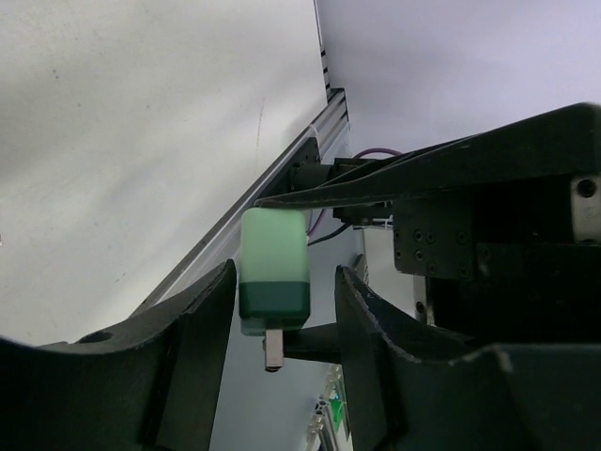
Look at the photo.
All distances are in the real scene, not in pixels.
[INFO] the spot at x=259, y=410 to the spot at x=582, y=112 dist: 0.527 m
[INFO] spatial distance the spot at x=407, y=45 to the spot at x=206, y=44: 0.418 m
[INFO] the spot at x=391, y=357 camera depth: 0.063 m
